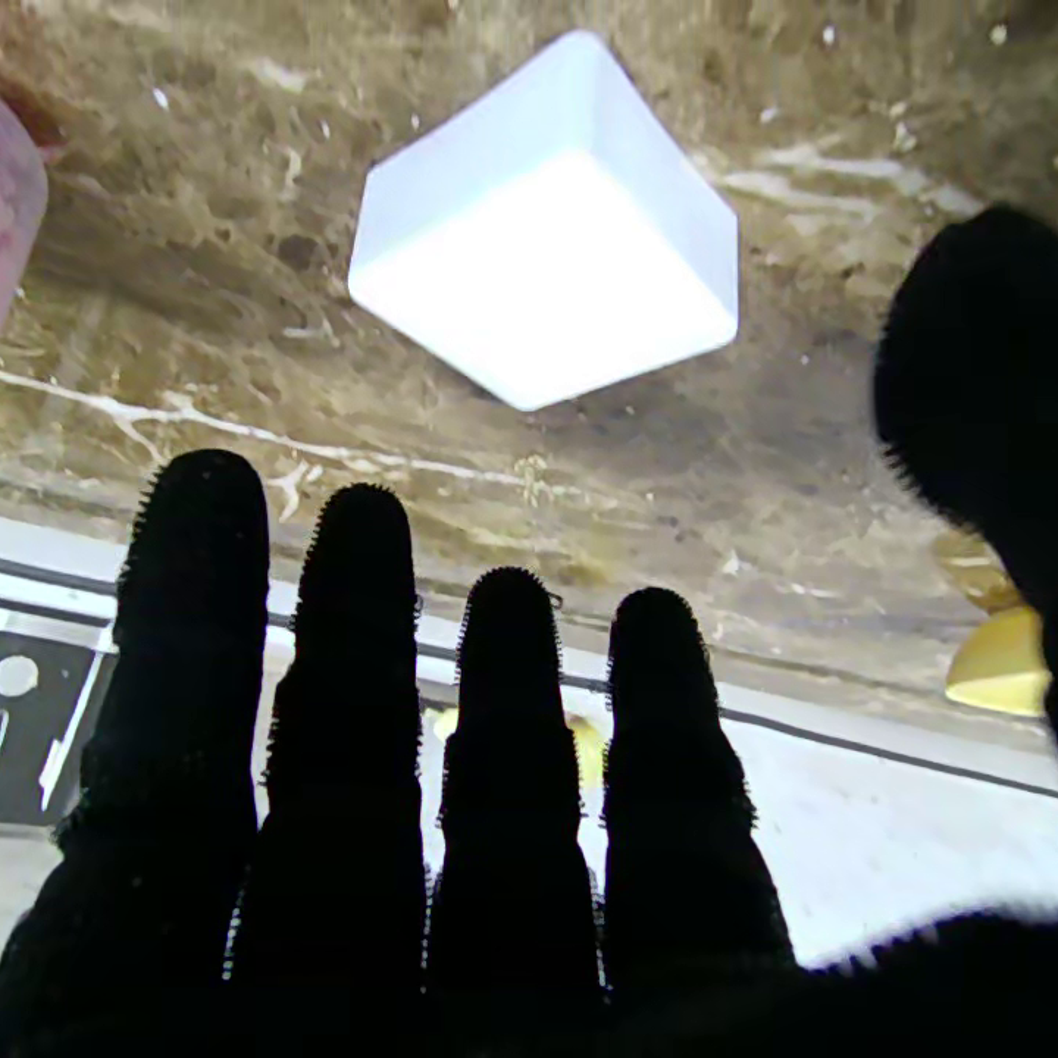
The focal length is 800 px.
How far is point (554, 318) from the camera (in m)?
0.16
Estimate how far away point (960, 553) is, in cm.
32.5
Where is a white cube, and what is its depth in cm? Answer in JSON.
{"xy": [544, 228], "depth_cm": 13.8}
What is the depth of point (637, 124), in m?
0.14
